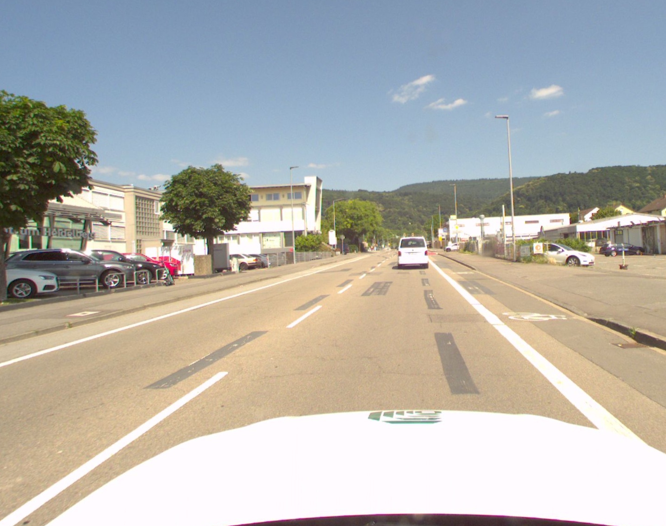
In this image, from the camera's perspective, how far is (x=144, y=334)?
9.40 m

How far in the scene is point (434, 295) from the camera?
510 inches

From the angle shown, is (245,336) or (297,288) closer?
(245,336)

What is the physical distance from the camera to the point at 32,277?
16517 mm

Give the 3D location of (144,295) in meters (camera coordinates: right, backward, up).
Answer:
(-6.70, -17.85, -1.14)

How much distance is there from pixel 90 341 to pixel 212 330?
84.7 inches

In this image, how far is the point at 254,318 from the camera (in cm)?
1031

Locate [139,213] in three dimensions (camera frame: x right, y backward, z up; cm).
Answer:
(-1985, -5096, 524)

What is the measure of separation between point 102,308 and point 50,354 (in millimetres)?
6842

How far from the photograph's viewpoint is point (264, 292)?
1714 centimetres

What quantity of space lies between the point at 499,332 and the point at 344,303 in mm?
5149

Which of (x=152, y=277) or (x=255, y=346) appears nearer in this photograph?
(x=255, y=346)

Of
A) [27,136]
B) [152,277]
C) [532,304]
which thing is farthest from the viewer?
[152,277]

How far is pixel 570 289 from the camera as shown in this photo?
12.4 metres

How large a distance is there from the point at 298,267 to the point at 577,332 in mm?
31608

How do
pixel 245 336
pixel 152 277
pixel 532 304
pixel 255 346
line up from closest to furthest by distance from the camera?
pixel 255 346
pixel 245 336
pixel 532 304
pixel 152 277

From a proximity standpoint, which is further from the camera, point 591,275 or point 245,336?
point 591,275

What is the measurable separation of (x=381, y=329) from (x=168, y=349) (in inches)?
136

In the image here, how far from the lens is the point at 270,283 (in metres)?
22.4

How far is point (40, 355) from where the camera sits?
816 centimetres

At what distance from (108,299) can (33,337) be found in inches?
242

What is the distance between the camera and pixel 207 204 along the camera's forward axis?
2701cm

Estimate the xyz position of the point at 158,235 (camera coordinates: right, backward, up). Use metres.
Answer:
(-19.17, -54.59, 3.21)
